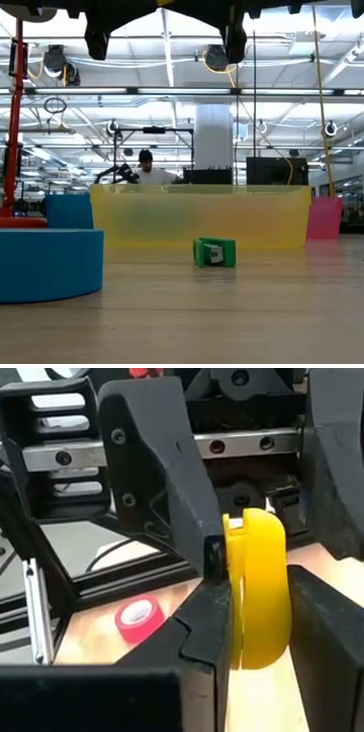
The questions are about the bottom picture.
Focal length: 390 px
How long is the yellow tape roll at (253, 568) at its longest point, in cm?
3.8 cm

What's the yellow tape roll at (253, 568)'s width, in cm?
1.3 cm

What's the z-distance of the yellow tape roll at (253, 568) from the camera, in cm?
8.9 cm

